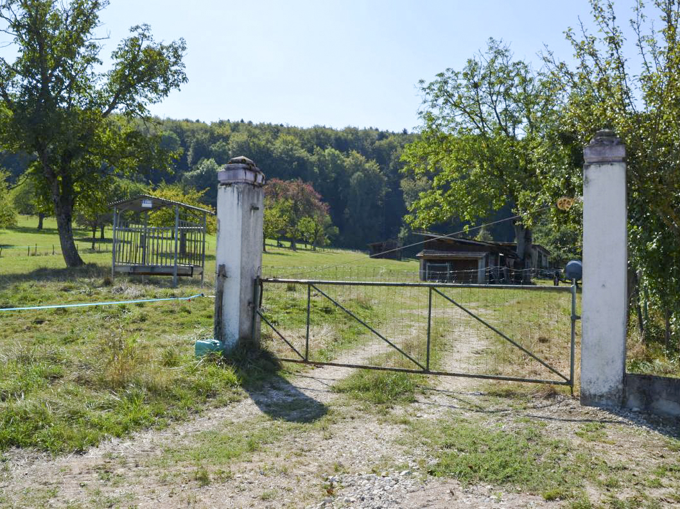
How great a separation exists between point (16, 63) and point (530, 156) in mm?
21545

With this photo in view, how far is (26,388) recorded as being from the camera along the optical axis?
6.32 m

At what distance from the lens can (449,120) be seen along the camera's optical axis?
34.5 m

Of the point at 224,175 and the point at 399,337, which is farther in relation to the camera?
the point at 399,337

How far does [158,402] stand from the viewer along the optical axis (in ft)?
21.4

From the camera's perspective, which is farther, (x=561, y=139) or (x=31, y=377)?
(x=561, y=139)

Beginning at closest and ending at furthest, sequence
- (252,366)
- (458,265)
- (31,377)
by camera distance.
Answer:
(31,377) → (252,366) → (458,265)

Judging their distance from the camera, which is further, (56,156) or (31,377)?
(56,156)

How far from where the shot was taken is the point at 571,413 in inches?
260

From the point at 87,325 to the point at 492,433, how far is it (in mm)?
8293

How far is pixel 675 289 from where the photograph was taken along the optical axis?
393 inches

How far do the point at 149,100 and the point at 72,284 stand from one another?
12.8m

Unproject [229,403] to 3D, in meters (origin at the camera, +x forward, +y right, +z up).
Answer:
(6.85, -1.41, -1.90)

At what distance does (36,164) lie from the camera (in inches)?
958

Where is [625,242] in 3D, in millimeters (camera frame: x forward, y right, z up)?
(6711, 3499, 145)

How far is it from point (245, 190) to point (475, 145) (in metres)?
26.4

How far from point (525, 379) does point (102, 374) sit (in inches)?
218

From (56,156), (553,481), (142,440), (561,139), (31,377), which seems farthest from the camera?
(56,156)

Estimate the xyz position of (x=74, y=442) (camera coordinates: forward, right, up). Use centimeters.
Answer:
(523, -260, -183)

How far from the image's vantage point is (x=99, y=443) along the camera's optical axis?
211 inches

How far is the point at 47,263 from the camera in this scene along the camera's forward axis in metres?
27.3

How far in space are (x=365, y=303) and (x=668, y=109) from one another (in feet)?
32.2

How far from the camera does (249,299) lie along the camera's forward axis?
8.86 meters
